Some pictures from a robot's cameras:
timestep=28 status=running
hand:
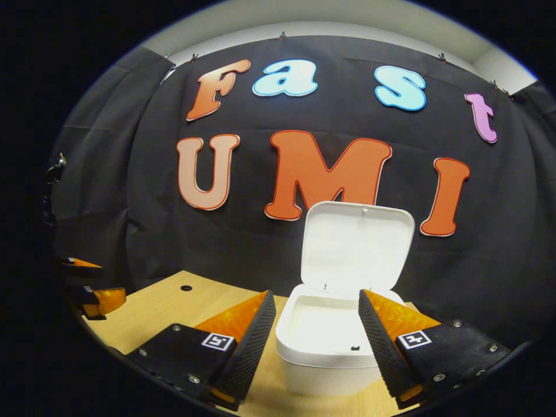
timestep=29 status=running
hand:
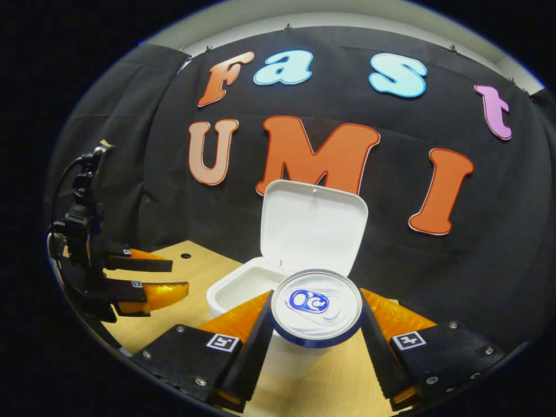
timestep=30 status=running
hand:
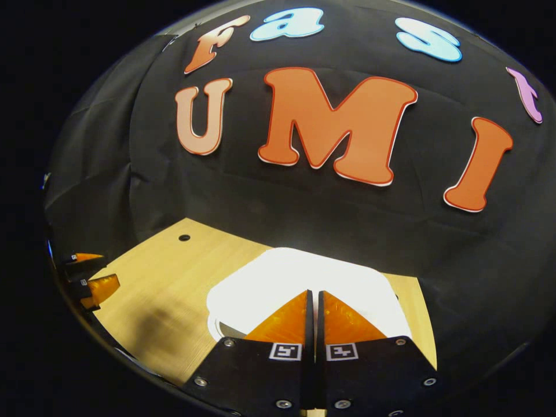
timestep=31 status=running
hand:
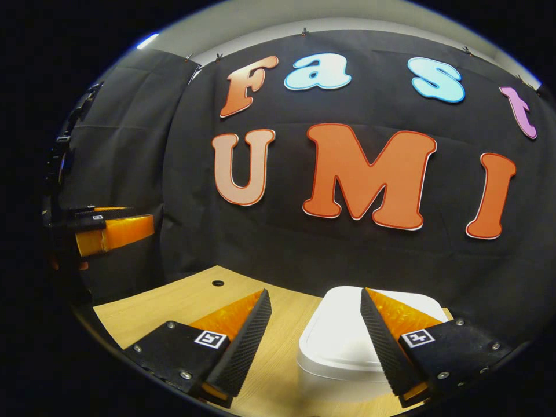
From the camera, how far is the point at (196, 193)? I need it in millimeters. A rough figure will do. 747
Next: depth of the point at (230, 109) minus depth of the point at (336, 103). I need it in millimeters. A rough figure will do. 187
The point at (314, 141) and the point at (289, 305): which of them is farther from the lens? point at (289, 305)
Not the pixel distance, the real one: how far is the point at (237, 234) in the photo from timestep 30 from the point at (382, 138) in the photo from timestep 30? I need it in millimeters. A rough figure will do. 636
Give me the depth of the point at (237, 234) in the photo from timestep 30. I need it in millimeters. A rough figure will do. 741
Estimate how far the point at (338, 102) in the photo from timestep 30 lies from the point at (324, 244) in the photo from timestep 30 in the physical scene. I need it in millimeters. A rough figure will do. 463
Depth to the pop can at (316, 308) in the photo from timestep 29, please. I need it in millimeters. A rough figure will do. 104
